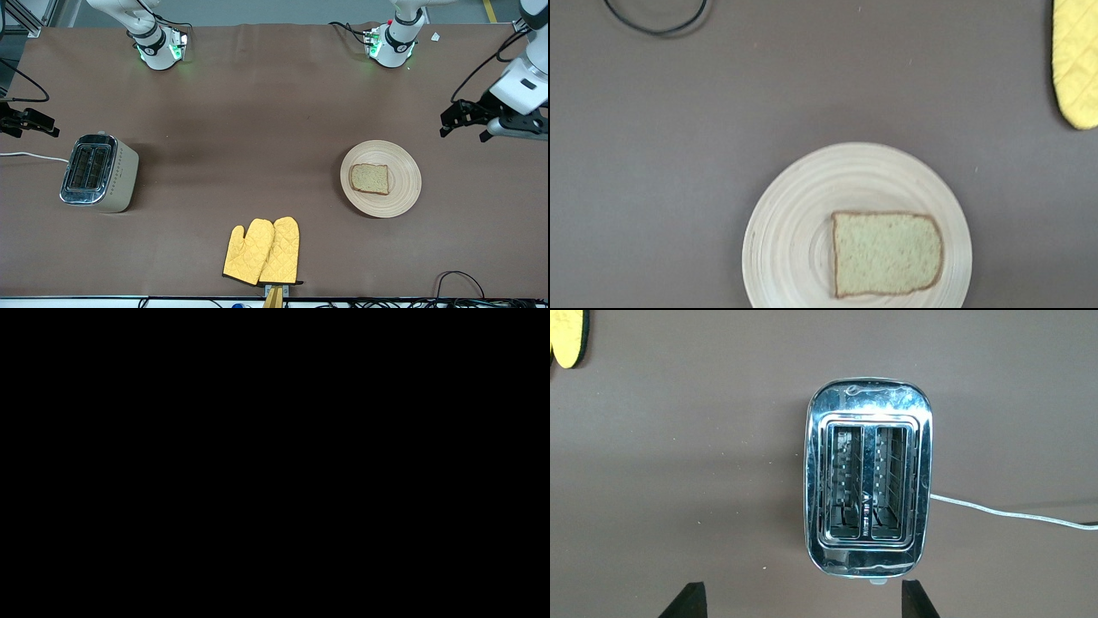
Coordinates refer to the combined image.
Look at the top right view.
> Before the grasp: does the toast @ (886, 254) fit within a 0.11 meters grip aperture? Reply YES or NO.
NO
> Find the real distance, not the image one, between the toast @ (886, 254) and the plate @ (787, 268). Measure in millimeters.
135 millimeters
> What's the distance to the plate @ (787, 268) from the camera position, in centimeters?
58.7 centimeters
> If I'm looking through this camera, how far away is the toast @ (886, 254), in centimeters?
57.9 centimeters
